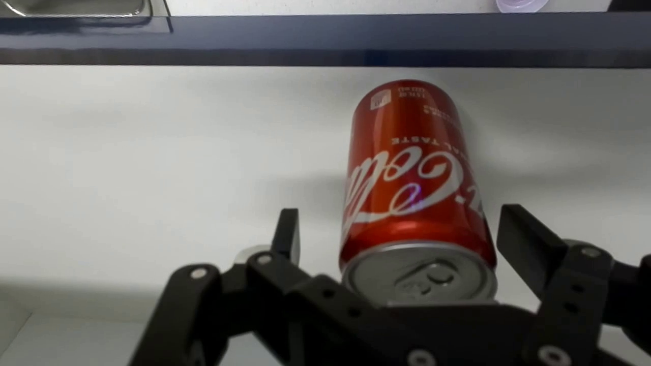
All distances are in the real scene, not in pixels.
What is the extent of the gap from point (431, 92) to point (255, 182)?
0.13m

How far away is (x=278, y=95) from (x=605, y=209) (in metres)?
0.22

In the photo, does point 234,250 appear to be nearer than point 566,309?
No

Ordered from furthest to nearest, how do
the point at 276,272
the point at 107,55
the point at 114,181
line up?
the point at 114,181
the point at 107,55
the point at 276,272

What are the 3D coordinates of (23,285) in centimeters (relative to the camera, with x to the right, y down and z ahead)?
(-32.5, 11.4, 39.5)

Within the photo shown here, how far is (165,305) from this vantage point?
3.68 inches

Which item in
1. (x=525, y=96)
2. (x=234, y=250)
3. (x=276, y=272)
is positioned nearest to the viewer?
(x=276, y=272)

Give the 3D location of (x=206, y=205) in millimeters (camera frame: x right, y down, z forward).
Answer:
(-90, 20, 272)

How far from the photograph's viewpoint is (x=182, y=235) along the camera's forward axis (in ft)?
0.99

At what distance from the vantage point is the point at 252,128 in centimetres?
21.9

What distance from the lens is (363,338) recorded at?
0.246ft

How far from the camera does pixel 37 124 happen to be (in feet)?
0.76

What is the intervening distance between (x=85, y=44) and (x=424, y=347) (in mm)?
246

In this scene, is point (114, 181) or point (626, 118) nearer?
point (626, 118)

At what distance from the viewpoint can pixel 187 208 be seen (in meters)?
0.28

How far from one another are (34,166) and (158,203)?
86mm

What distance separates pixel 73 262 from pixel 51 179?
4.73 inches

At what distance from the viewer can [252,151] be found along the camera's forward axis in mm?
232

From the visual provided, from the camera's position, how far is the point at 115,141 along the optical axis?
236 mm

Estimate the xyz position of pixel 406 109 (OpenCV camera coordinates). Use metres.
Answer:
(0.036, -0.032, 0.171)

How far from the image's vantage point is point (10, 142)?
24.7 cm

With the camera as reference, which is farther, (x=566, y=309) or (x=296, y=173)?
(x=296, y=173)

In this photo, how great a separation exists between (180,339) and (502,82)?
0.581 feet
